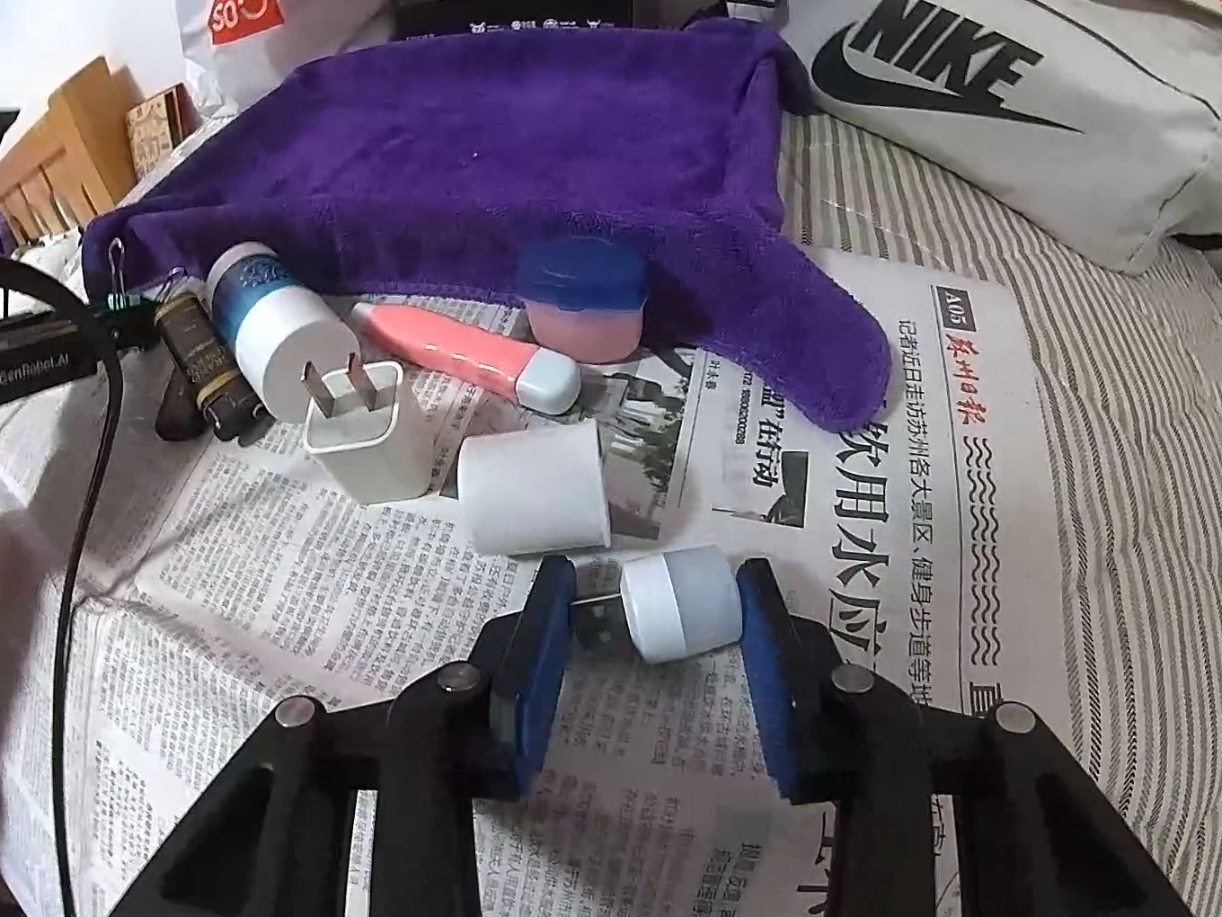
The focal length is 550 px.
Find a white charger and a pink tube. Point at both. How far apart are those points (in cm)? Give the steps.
White charger: at (361, 433), depth ≈ 11.8 cm
Pink tube: at (473, 352), depth ≈ 15.4 cm
Offset in the image plane ≈ 2.9 cm
Depth offset = 15.4 - 11.8 = 3.6 cm
Straight-line distance = √(offset in the image plane² + depth offset²) = √(2.9² + 3.6²) = 4.6 cm
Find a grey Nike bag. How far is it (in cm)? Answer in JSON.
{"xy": [1031, 63], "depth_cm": 16.6}
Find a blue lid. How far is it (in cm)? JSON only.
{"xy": [586, 301], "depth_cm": 14.2}
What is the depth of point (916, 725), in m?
0.061
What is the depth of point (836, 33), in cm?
22.2
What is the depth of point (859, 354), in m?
0.143
